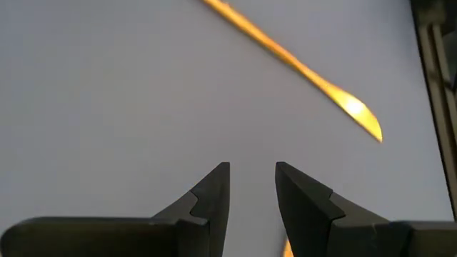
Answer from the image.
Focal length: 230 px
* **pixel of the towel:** can't see any towel
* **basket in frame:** no
* **hand lateral shift for the gold blade at 353,108:** 8.6 centimeters to the right
